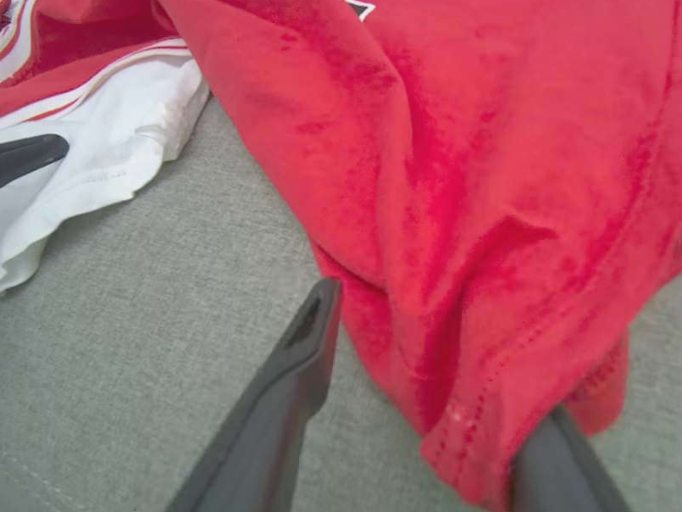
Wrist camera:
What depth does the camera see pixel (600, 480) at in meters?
0.058 metres
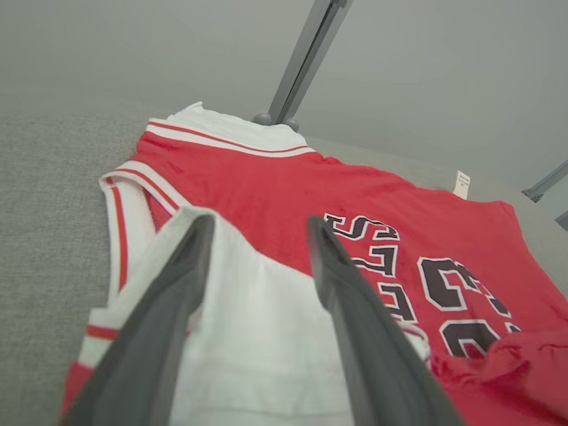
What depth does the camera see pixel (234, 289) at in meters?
0.153 metres
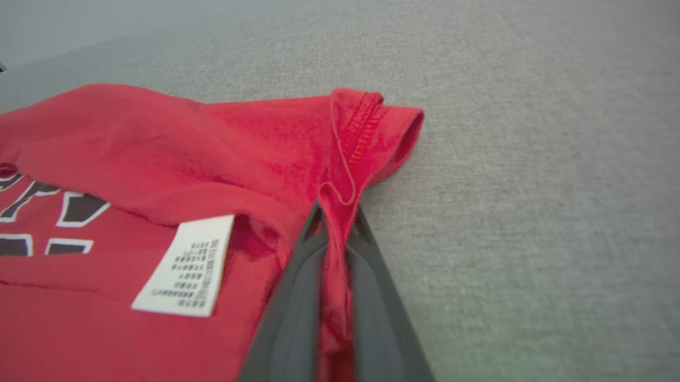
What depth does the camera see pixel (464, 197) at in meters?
0.099 metres
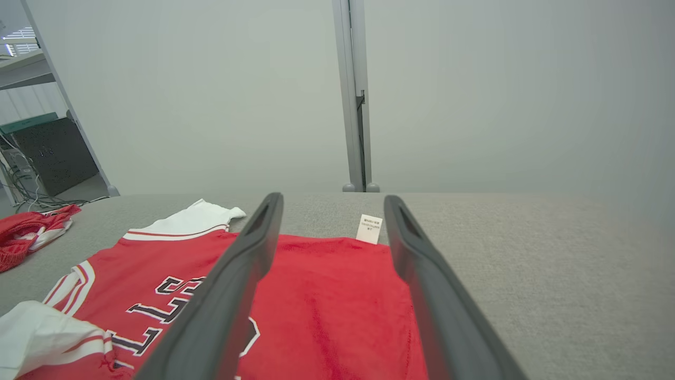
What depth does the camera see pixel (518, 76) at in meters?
0.565 metres
